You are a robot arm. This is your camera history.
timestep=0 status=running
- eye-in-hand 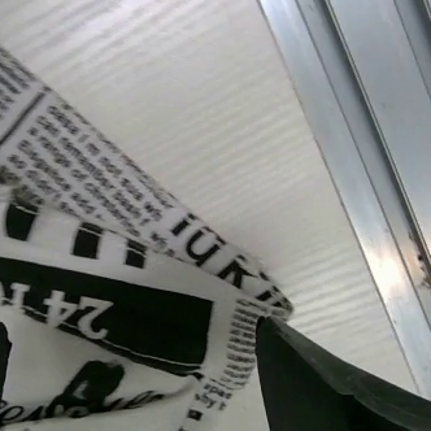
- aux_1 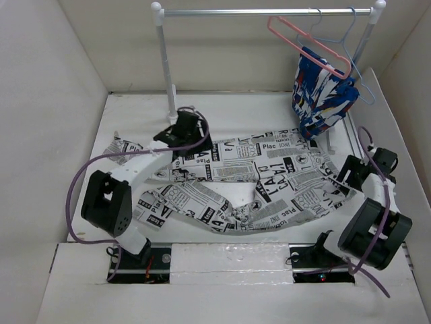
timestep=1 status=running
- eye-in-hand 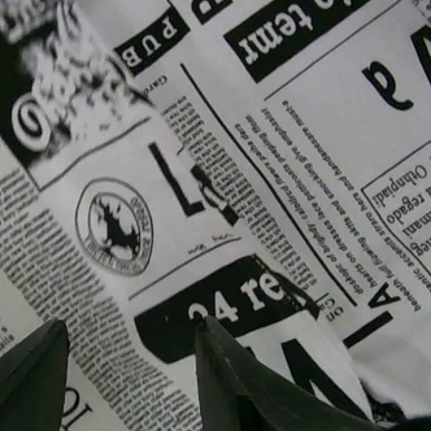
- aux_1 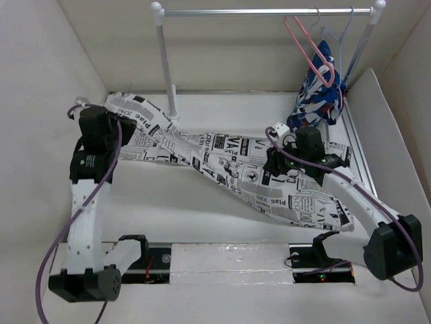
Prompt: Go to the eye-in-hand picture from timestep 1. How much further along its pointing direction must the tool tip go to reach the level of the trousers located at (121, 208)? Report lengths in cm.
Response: 11.6 cm.

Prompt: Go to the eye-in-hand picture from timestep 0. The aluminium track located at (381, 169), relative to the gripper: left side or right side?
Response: Right.

